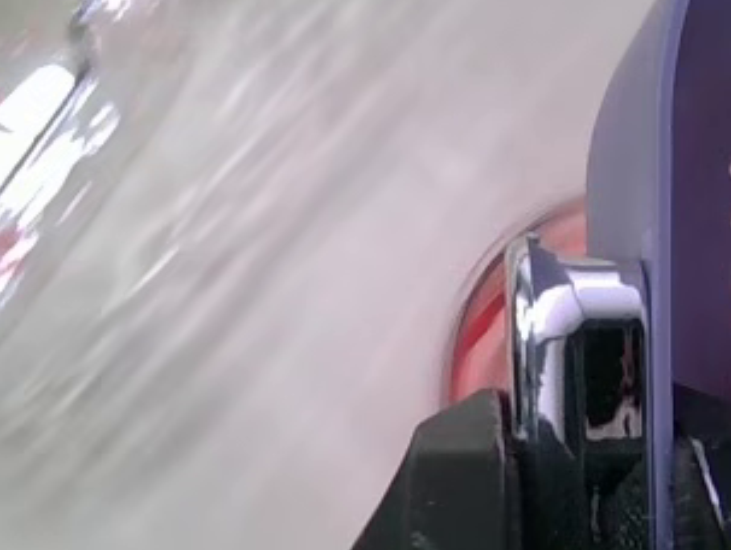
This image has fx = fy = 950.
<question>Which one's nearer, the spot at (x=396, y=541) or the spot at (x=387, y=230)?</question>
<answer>That would be the spot at (x=396, y=541).</answer>
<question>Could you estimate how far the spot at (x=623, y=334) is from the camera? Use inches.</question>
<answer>2.9 in.</answer>
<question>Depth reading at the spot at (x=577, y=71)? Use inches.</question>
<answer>Somewhere near 10.3 in.</answer>
